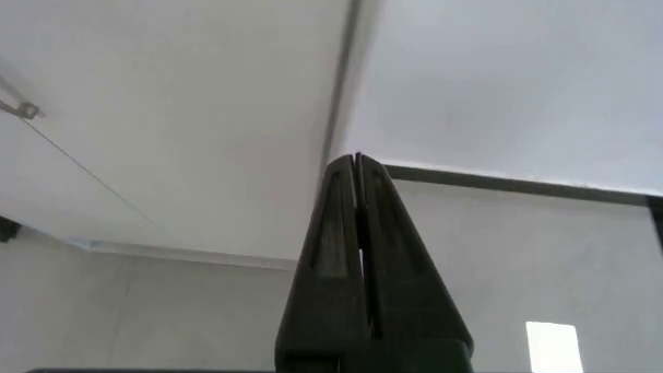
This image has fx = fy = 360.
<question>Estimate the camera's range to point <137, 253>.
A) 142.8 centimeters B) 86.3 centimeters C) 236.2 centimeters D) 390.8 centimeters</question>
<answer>B</answer>
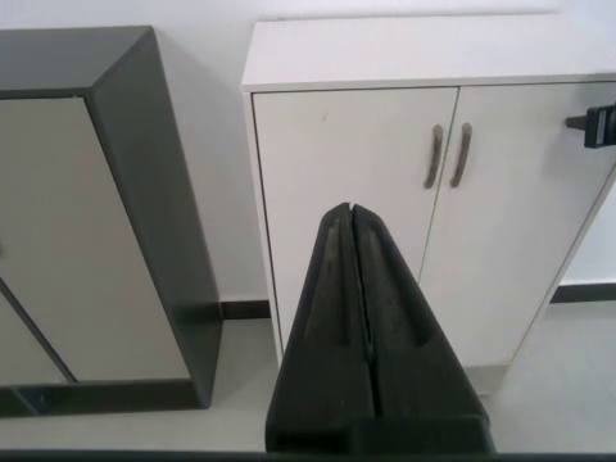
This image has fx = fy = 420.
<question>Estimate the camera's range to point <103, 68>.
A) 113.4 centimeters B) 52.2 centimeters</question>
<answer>B</answer>
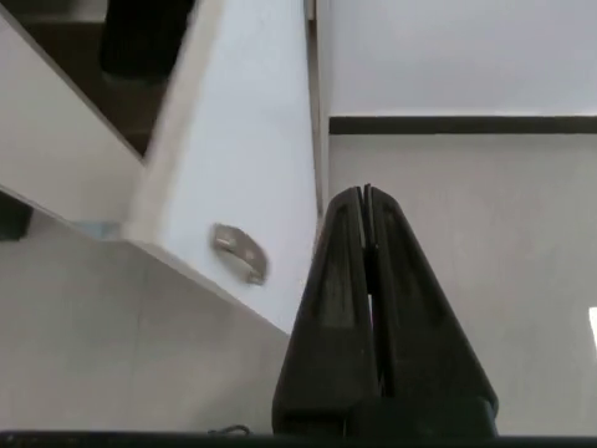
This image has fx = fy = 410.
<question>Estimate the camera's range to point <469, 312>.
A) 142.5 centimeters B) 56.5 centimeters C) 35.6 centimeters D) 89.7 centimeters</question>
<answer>D</answer>
